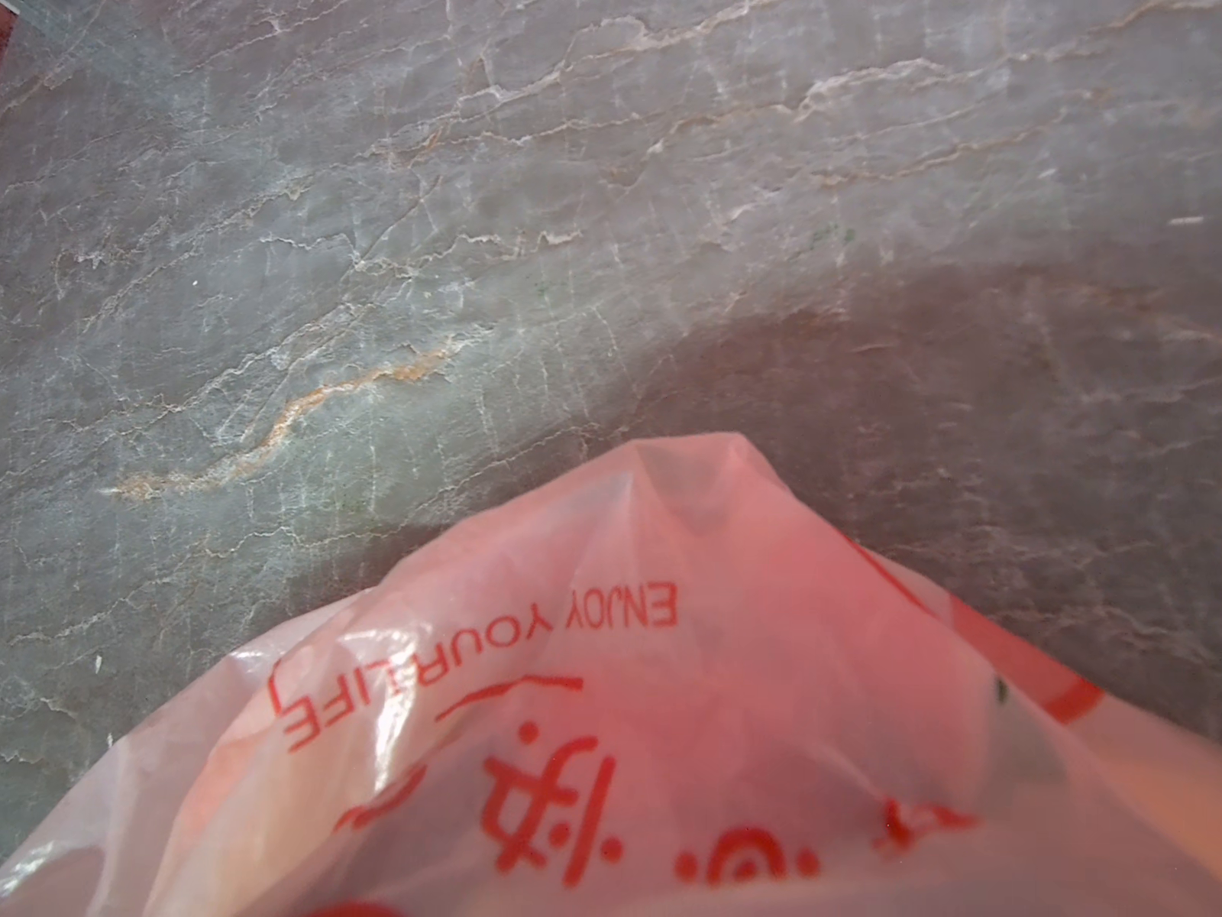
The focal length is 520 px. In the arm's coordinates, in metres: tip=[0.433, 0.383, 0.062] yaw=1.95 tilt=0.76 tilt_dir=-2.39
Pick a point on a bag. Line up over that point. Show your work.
Bag: pixel (473, 753)
Where the gripper would land: (711, 689)
Gap right in the image ≈ -0.022 m
Gap up in the image ≈ 0.002 m
Image right, in the arm's axes = (cos(yaw), sin(yaw)) = (cos(1.95), sin(1.95)) = (-0.370, 0.929)
Image up, in the arm's axes = (-sin(yaw), cos(yaw)) = (-0.929, -0.370)
Move = gap right × image right + gap up × image up = -0.022 × (-0.370, 0.929) + 0.002 × (-0.929, -0.370) = (0.006, -0.021) m
Goal = tip + move = (0.433, 0.383) + (0.006, -0.021) = (0.439, 0.362) m
Distance to move = √(0.006² + (-0.021)²) = 0.022 m
Lined up before moving (within 0.02 m)? 0.022 ≥ 0.02, so no
